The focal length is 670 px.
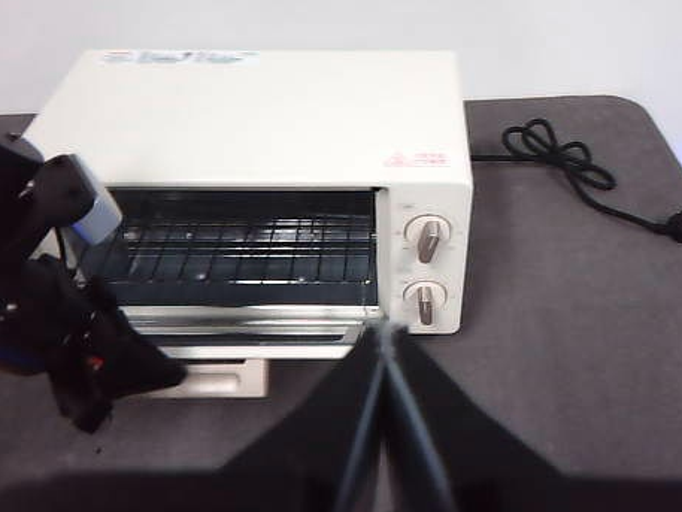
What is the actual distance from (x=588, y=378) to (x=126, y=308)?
41.7 cm

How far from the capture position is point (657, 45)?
0.875 metres

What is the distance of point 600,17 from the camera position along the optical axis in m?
0.847

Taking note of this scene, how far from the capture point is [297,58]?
63.3cm

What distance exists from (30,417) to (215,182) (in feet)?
0.890

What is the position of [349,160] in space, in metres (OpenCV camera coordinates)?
(0.007, -0.074, 0.516)

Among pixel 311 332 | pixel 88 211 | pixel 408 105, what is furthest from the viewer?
pixel 311 332

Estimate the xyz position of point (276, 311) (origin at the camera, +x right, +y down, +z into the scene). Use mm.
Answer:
(-56, 48, 602)

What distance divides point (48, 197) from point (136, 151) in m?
0.169

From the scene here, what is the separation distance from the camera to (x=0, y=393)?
2.036 feet

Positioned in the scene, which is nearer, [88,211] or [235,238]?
[88,211]

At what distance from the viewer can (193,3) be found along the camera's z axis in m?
0.849

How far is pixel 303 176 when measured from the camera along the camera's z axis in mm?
502

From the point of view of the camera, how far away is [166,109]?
57.7 cm

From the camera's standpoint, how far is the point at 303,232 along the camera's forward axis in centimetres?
69.4

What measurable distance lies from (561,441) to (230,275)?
1.090ft

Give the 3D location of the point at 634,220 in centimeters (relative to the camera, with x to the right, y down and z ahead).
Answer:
(33.2, -4.0, 73.9)

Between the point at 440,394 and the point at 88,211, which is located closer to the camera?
the point at 440,394

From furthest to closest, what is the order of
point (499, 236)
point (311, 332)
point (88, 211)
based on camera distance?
1. point (499, 236)
2. point (311, 332)
3. point (88, 211)

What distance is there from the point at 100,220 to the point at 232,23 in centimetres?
54.6

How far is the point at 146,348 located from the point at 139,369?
1.4cm

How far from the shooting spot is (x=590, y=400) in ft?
1.927

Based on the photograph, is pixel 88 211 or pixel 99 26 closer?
pixel 88 211
